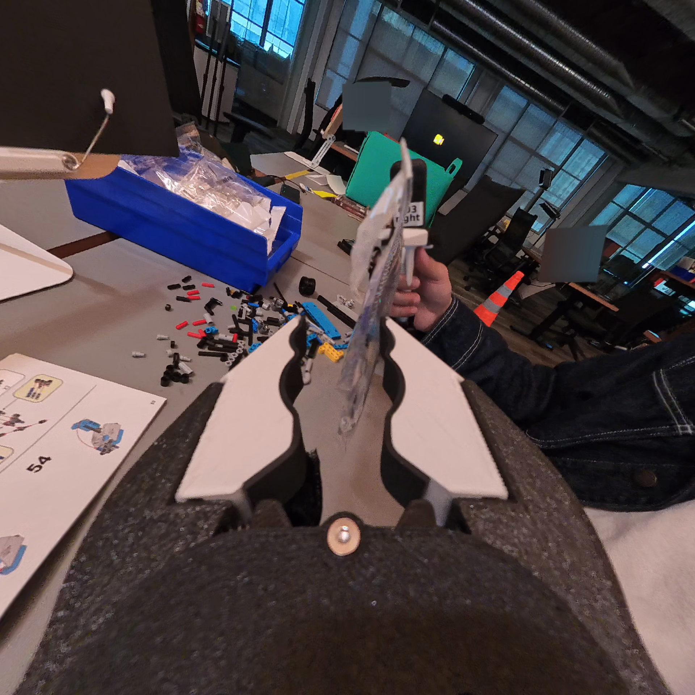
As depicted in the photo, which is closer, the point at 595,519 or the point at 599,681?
the point at 599,681

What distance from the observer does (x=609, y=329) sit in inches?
117.75

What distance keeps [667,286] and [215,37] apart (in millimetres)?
5862

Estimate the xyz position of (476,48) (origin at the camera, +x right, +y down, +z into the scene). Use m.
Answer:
(2.066, -4.790, 4.668)

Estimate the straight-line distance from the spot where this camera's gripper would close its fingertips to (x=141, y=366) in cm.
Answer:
25.3

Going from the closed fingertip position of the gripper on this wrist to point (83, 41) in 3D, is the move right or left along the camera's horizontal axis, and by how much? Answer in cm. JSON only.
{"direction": "left", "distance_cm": 23.3}

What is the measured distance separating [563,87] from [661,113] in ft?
4.527

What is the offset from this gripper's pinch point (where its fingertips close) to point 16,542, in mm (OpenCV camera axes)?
(-192, 127, 16)

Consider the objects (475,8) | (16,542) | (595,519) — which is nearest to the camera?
(16,542)

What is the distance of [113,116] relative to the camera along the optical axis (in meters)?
0.292

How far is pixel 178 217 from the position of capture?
392 millimetres

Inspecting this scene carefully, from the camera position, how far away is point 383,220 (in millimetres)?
153

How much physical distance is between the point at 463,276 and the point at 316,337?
4140 mm

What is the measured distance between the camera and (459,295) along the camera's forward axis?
133.86 inches

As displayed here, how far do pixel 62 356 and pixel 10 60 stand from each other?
0.750 feet

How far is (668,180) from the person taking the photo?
185.97 inches

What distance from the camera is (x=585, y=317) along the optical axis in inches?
123.99

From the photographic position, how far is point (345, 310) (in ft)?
1.753

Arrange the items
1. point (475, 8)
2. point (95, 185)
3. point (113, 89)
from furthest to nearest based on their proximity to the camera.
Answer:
point (475, 8)
point (95, 185)
point (113, 89)

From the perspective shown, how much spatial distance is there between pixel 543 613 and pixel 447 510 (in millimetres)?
22

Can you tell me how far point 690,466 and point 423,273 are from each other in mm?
328

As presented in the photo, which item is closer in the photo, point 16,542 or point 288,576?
point 288,576

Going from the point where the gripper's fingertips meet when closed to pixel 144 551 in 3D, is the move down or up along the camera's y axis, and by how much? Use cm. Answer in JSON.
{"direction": "down", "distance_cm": 5.1}

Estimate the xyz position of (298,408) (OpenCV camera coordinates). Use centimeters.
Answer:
(-5.7, 7.1, 33.8)

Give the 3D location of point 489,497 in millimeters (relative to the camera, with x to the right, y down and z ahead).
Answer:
(30, 32, 62)

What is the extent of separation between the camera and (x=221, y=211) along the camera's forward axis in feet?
1.458

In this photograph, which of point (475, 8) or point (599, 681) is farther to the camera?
point (475, 8)
